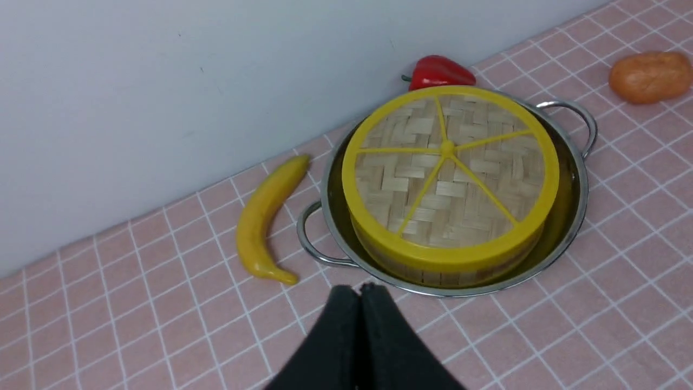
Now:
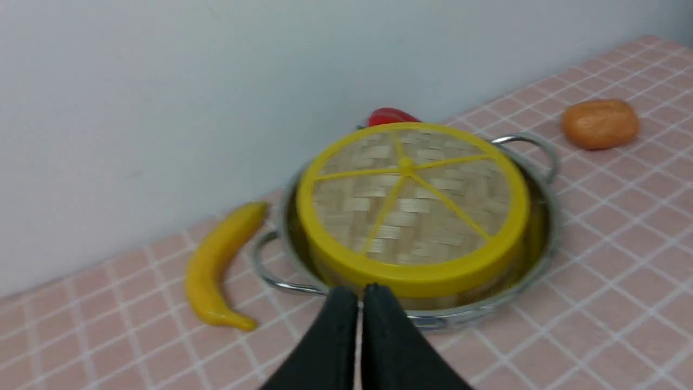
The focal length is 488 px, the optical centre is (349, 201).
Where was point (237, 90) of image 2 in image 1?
[278, 56]
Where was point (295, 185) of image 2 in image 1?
[339, 152]
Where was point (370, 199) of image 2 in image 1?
[410, 180]
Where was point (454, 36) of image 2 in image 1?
out of view
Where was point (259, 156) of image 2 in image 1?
[299, 112]
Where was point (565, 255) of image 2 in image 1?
[585, 222]
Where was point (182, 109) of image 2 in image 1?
[227, 79]
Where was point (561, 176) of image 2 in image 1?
[598, 134]
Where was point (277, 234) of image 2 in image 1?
[323, 206]
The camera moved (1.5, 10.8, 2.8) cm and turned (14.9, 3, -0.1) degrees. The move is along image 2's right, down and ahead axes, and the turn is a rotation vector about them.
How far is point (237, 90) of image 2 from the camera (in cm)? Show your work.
In image 1: (278, 56)
Lens distortion: small
With the camera's turn undone = (278, 56) rotated by (-14.9, -3, 0.1) degrees = (255, 186)
Disparity in y = 186 - 90 = 96 px
Pixels from centre = 186 - 201 = -15 px
Depth = (focal length * move down - pixels from centre * move ahead) / disparity = (488 * 10.8 - (-15) * 2.8) / 96 = (5270.4 - (-42)) / 96 = 5312.4 / 96 = 55.3 cm
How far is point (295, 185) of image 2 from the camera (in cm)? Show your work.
In image 1: (339, 152)
Lens distortion: small
With the camera's turn undone = (339, 152) rotated by (-14.9, -3, 0.1) degrees = (313, 280)
Disparity in y = 280 - 185 = 95 px
Pixels from centre = 280 - 201 = 79 px
Depth = (focal length * move down - pixels from centre * move ahead) / disparity = (488 * 10.8 - 79 * 2.8) / 95 = (5270.4 - 221.2) / 95 = 5049.2 / 95 = 53.1 cm
